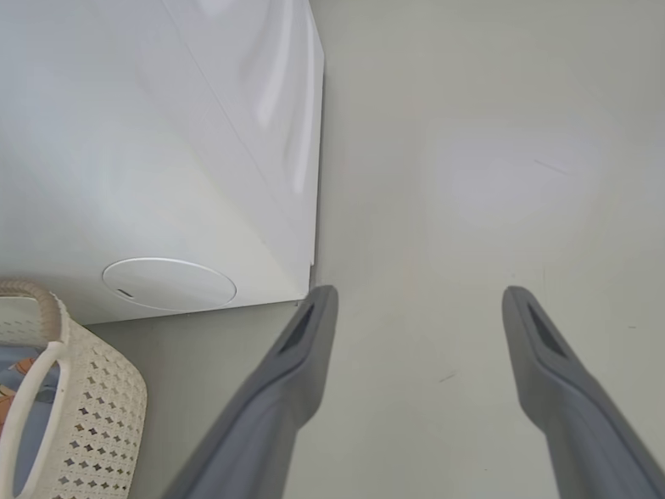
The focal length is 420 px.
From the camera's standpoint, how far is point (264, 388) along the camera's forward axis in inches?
2.91

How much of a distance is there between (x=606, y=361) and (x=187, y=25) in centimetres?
39.9

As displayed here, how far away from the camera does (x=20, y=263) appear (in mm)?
369

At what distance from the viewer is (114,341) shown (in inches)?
19.18

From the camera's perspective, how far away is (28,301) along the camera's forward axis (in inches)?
14.96

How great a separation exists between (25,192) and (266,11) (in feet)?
0.80

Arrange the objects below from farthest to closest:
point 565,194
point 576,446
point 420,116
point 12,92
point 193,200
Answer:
point 420,116
point 565,194
point 193,200
point 12,92
point 576,446

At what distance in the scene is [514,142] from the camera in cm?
48.2

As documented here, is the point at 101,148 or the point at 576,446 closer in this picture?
the point at 576,446

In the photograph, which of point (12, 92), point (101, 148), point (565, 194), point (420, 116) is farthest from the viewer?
point (420, 116)

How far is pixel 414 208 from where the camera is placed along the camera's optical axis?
0.47m

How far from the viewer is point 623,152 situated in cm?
43.1

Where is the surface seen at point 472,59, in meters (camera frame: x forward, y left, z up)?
(0.579, -0.204, 0.280)

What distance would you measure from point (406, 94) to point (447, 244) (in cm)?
25.5

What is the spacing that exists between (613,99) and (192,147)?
50.6cm

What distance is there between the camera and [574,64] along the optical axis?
1.711ft

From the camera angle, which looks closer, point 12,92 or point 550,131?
point 12,92

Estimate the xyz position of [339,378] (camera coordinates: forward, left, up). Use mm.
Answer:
(397, -8, -119)

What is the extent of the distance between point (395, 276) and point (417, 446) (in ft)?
0.53

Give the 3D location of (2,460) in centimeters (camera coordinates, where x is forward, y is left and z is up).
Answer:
(27.4, 19.0, -12.2)

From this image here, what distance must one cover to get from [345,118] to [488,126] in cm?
19.5

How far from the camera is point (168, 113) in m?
0.23
